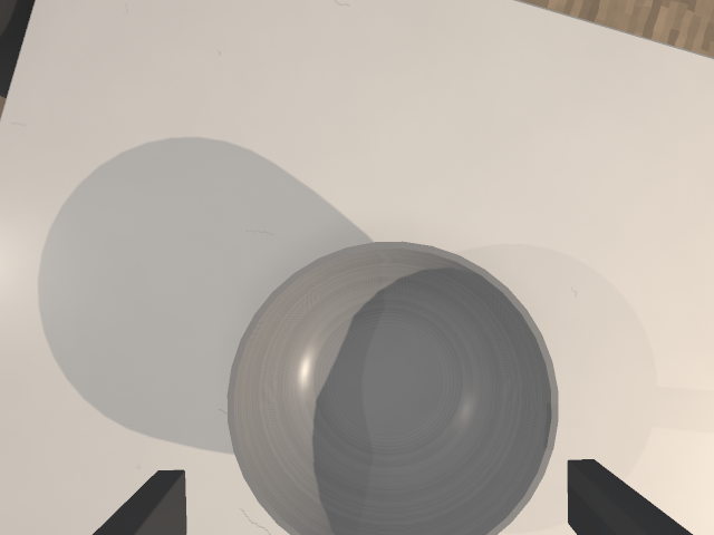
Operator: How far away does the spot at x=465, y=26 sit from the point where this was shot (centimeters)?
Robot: approx. 27.7 centimeters
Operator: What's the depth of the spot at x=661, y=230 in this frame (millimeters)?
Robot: approx. 276 millimeters
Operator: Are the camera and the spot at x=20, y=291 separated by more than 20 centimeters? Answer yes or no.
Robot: yes
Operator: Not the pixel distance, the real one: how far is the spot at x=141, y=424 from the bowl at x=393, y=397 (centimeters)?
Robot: approx. 13.6 centimeters
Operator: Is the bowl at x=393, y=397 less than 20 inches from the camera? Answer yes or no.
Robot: yes
